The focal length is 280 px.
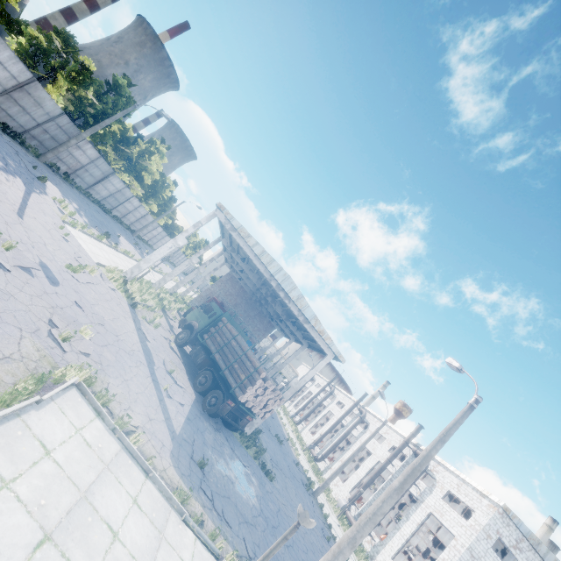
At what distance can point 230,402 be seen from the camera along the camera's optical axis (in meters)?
14.4

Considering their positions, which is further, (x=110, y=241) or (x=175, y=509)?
(x=110, y=241)

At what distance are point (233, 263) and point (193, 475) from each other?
25.0 metres

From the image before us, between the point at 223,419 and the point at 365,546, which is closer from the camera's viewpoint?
the point at 223,419

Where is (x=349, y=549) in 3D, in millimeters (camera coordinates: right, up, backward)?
(2014, -7865, -8211)

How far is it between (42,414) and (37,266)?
578 centimetres

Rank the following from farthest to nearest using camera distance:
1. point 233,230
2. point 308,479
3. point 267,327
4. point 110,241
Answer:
point 267,327 → point 308,479 → point 110,241 → point 233,230

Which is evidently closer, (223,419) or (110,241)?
(223,419)

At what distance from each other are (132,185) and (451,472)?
52547mm

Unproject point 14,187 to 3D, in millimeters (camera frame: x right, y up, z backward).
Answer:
(-12493, 4384, -13172)

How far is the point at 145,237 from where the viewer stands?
47.7 metres

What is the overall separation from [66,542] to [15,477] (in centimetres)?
131

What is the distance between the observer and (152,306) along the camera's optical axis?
18.7 meters

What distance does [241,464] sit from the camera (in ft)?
45.6

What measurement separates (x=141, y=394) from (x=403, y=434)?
1368 inches

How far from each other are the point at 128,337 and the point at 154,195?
36.2m

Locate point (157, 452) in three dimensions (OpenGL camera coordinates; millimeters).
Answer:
(-3657, -5114, -8328)

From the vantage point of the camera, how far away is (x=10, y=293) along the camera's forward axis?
7.55 metres

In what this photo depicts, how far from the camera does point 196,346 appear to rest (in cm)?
1747

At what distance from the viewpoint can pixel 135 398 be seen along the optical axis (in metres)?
9.40

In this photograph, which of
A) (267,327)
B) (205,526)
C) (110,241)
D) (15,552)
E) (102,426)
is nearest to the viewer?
(15,552)

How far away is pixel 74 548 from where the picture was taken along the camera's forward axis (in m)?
4.51

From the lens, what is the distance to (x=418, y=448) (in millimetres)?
31469
